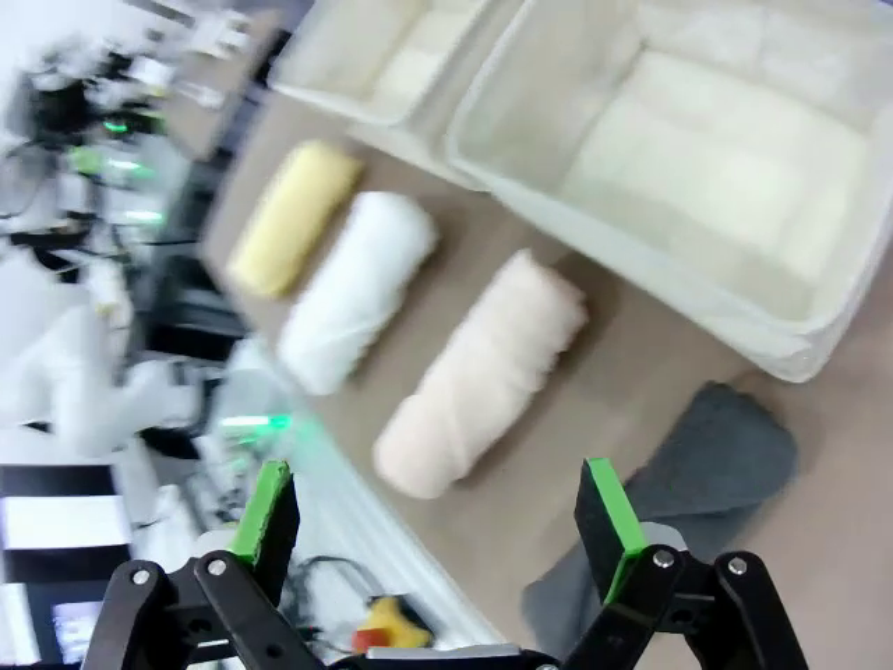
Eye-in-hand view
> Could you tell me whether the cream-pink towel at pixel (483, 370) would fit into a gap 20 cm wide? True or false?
True.
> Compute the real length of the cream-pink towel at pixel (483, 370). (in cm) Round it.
Approximately 21 cm.
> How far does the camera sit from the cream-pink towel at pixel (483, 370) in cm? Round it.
Approximately 37 cm.
